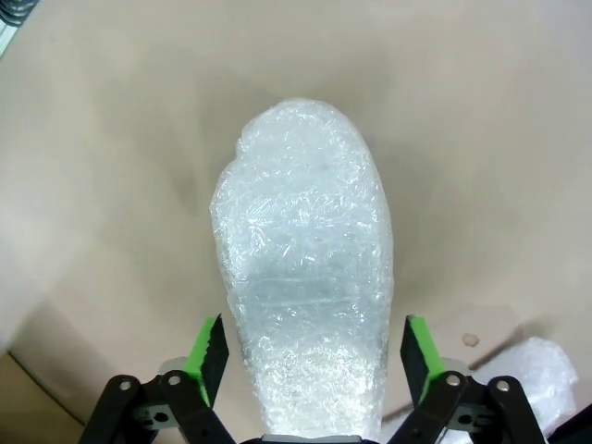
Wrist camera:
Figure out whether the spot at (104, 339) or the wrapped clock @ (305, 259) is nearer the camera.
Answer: wrapped clock @ (305, 259)
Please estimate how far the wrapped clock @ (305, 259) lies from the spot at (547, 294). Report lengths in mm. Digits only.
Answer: 190
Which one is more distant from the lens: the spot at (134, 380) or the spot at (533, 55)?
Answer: spot at (533, 55)
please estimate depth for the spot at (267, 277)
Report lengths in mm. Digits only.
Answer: 114
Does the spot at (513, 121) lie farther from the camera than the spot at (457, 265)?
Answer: No.
